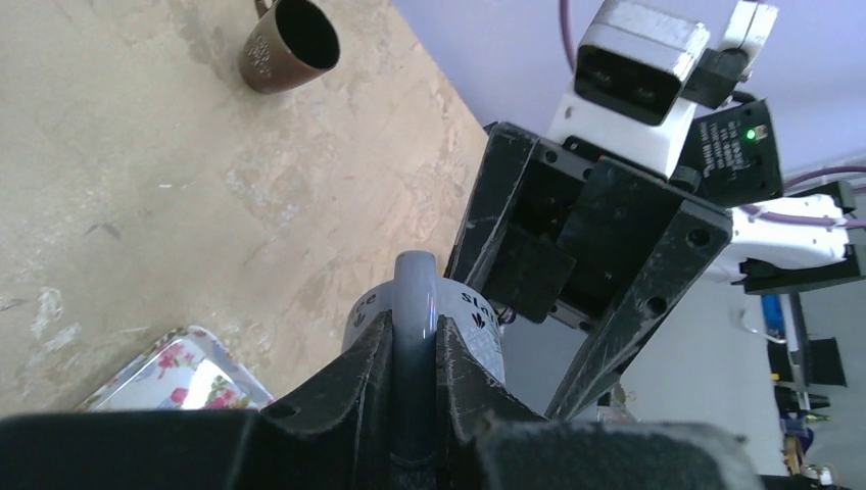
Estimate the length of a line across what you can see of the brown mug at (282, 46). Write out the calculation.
Physical size ~ 8.3 cm
Edges: (244, 46), (339, 46)
Size in the image = 339 - 244 = 95 px
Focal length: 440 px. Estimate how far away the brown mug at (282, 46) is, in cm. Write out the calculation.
Distance from the camera = focal length * physical size / size in the image = 440 * 8.3 / 95 = 38.4 cm
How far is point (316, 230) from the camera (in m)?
0.45
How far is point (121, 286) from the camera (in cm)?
31.5
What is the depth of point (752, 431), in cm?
213.5
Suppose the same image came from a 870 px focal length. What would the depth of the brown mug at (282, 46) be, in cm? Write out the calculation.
Distance from the camera = focal length * physical size / size in the image = 870 * 8.3 / 95 = 76.0 cm
